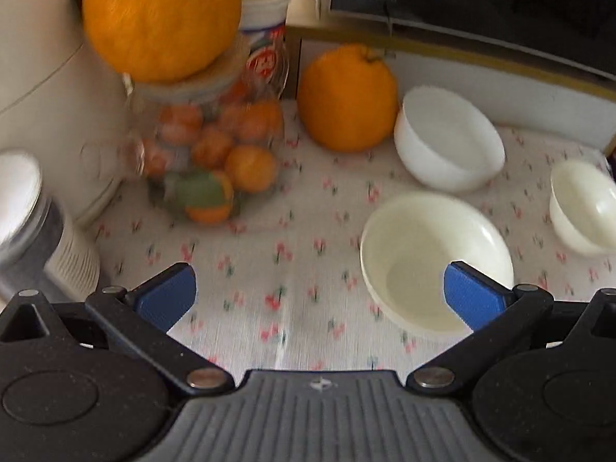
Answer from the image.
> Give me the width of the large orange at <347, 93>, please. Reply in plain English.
Approximately 9.5 cm.
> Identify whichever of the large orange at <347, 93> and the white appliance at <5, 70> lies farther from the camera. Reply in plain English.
The large orange is farther.
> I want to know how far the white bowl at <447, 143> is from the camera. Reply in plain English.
Maybe 36.9 cm.
